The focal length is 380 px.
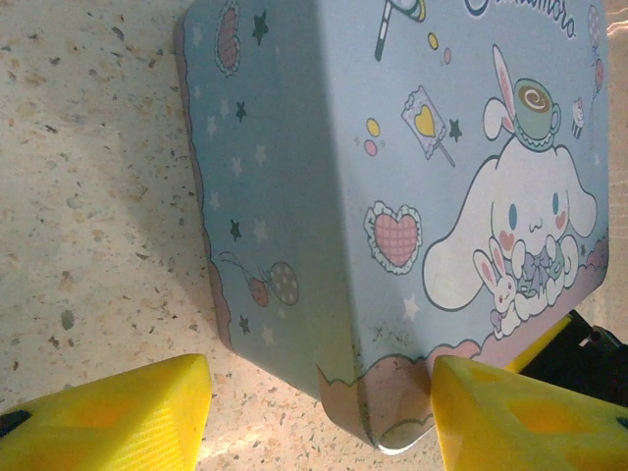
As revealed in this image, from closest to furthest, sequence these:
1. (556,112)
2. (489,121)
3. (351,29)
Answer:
(351,29) < (489,121) < (556,112)

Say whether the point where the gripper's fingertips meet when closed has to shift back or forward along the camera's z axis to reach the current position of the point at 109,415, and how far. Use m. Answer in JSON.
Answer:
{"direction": "back", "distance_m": 0.024}

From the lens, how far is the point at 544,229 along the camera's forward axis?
0.425 ft

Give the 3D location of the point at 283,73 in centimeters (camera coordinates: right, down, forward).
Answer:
(-0.6, -3.3, 7.7)

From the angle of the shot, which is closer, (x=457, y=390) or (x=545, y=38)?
(x=457, y=390)

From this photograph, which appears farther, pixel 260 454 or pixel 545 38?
pixel 260 454

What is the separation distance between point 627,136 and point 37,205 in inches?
24.29

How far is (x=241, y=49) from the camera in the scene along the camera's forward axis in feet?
0.303

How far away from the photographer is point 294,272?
9.0 centimetres

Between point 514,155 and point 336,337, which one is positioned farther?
point 514,155

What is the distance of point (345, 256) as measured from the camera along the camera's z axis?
7.4cm

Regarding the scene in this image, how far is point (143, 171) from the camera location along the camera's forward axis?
12.1 centimetres

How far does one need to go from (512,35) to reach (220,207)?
0.326 feet

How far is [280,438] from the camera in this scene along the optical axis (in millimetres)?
155

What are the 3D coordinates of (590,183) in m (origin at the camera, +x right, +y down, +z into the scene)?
(0.113, -0.021, 0.155)

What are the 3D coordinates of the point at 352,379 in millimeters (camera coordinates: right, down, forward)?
(8, 30, 79)

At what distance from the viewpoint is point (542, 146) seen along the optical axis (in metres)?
0.125

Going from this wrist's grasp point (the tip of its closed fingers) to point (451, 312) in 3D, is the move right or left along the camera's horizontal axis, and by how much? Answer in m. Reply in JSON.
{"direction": "right", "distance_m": 0.034}

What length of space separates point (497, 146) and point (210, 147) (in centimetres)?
8.3

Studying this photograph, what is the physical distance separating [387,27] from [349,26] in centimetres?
1.0

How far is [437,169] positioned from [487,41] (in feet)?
0.136

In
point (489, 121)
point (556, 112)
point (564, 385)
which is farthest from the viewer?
point (564, 385)

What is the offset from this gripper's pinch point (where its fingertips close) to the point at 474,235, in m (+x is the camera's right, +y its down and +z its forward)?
(0.042, -0.034, 0.009)

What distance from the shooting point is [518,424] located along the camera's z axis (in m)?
0.061

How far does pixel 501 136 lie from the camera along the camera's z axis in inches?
4.26

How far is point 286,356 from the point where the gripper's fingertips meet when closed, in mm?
13
